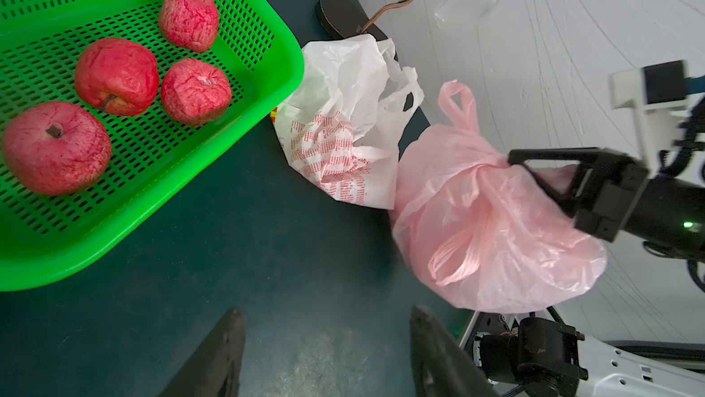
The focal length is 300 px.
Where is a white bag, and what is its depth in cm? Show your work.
Position in the image: (340, 126)
Opposite edges: (325, 192), (369, 35)
Span in pixels = √((369 − 325)² + (192 − 35)²) = 163 px
True span ≈ 22.9 cm
Distance = focal length × true span / span in pixels = 300 × 22.9 / 163 = 42.1 cm
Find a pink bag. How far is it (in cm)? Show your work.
Position in the image: (490, 244)
Opposite edges: (414, 274), (530, 174)
Span in pixels = √((530 − 414)² + (274 − 174)²) = 153 px
True span ≈ 16.5 cm
Distance = focal length × true span / span in pixels = 300 × 16.5 / 153 = 32.4 cm
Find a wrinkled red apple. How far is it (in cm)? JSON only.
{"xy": [57, 147], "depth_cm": 23.9}
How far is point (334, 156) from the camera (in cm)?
42.2
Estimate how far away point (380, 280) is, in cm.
45.7
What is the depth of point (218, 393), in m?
0.07
